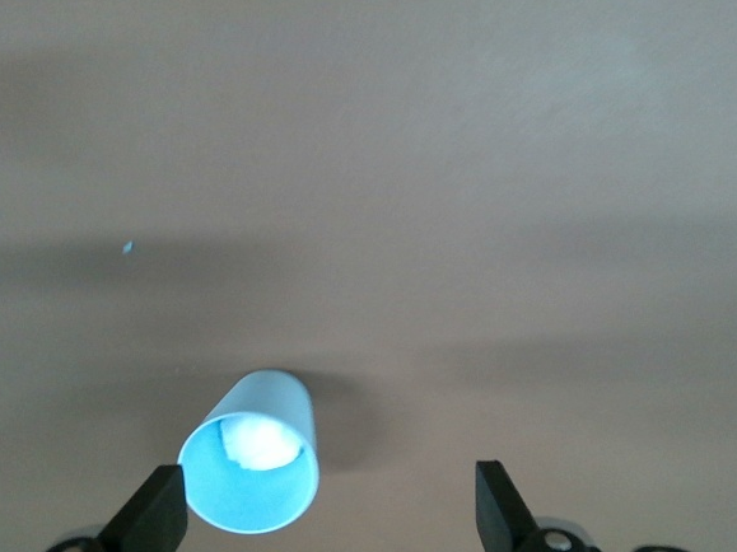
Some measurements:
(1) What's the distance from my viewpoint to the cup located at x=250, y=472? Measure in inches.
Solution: 12.0 inches
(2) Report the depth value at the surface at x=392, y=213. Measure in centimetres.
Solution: 31.5 centimetres
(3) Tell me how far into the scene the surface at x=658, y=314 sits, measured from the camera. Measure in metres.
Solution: 0.334 metres
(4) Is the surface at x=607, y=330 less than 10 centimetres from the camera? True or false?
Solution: false
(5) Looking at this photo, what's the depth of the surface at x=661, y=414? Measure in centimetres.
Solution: 35.1 centimetres
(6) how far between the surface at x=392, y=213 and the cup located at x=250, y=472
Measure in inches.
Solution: 7.4 inches
